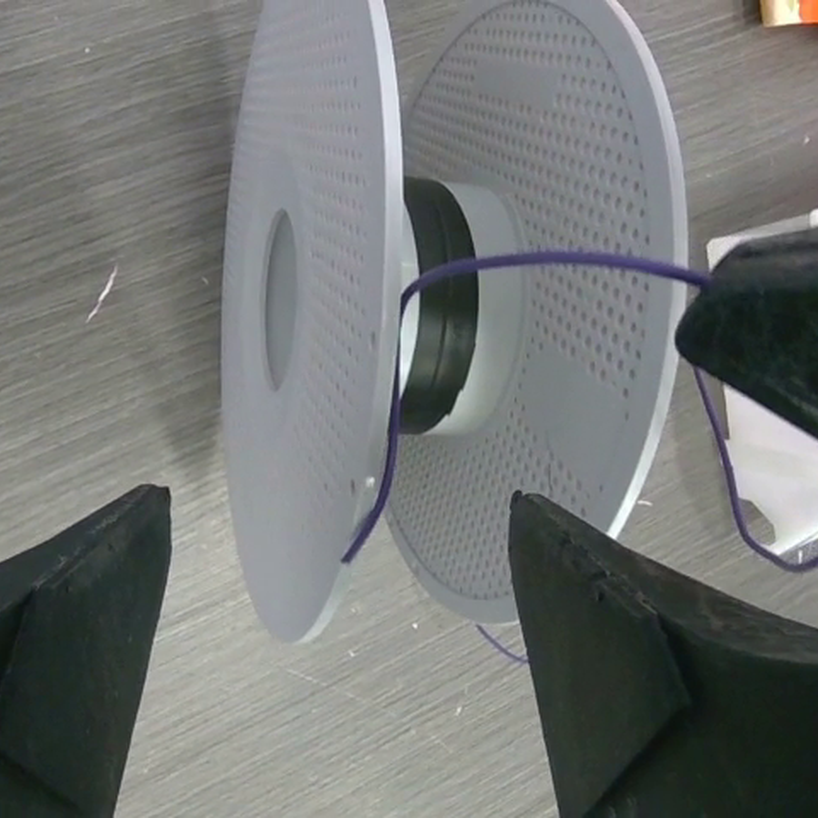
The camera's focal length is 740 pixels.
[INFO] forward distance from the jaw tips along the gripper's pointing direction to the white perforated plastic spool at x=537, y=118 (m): 0.111
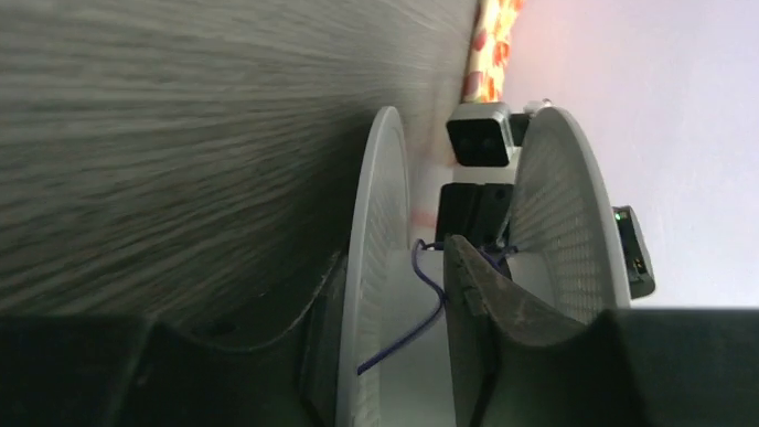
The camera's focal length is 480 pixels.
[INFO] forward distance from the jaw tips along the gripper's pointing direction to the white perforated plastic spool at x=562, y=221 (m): 0.030
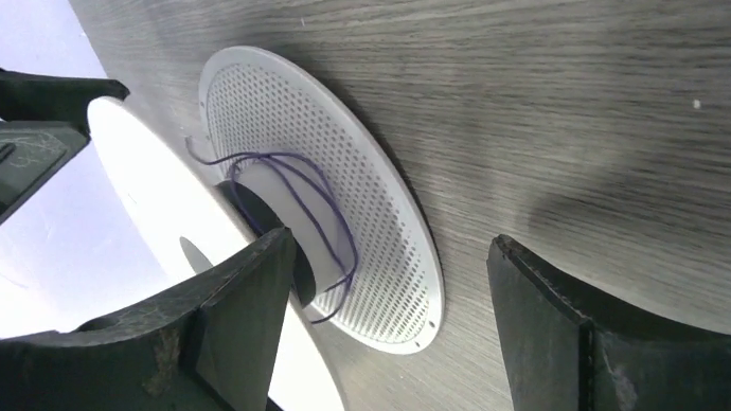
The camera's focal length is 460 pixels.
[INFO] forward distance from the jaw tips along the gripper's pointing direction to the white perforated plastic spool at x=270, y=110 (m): 0.094
